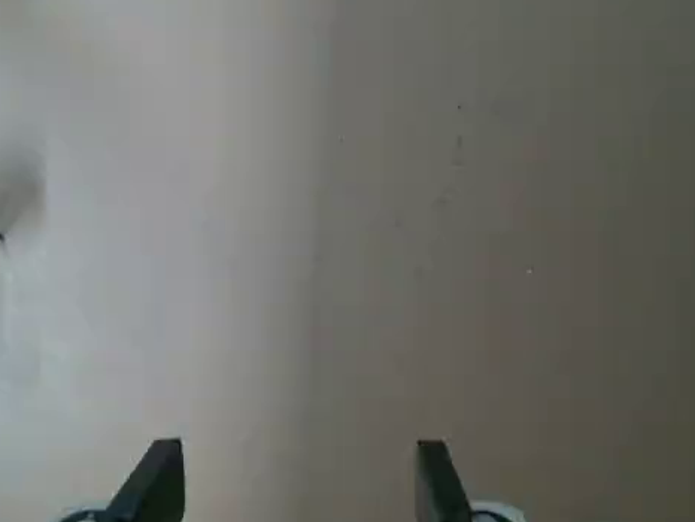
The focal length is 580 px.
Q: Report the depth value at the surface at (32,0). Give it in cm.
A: 56.6 centimetres
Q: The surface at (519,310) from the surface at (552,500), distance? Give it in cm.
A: 20.9 centimetres
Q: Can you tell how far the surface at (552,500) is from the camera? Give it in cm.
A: 61.9 centimetres
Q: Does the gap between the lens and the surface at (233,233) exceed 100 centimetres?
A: no
